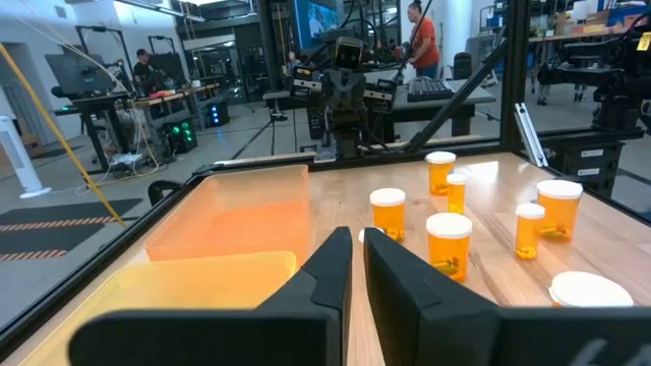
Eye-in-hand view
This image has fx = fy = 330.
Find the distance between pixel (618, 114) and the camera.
Maybe 71.1 centimeters.
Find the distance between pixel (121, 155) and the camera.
Maybe 404.6 centimeters.
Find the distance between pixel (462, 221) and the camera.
Maybe 34.1 centimeters.
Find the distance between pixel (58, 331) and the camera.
Maybe 25.8 centimeters.
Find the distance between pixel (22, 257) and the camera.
Maybe 230.0 centimeters.
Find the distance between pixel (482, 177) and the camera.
Maybe 61.4 centimeters.
